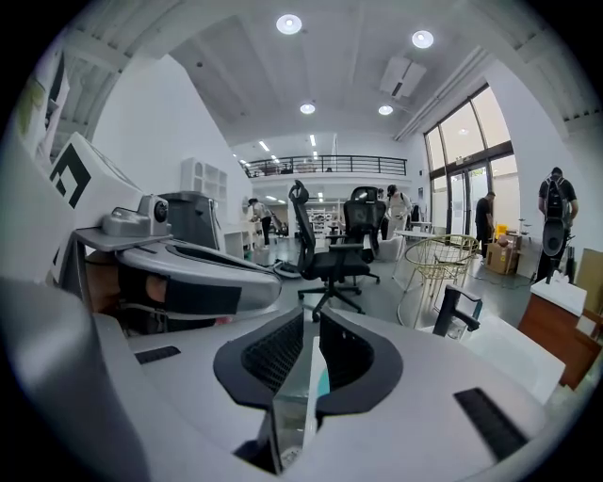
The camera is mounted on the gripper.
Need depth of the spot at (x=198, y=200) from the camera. 0.87 metres
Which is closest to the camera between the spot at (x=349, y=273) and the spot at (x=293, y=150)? the spot at (x=349, y=273)
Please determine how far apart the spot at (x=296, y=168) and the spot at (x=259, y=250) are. 4.04 metres
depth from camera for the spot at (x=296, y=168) 5.70 metres
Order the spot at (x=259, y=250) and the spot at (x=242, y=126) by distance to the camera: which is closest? the spot at (x=259, y=250)
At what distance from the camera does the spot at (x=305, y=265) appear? 1.05 metres
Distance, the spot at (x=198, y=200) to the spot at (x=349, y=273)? 1.24 metres
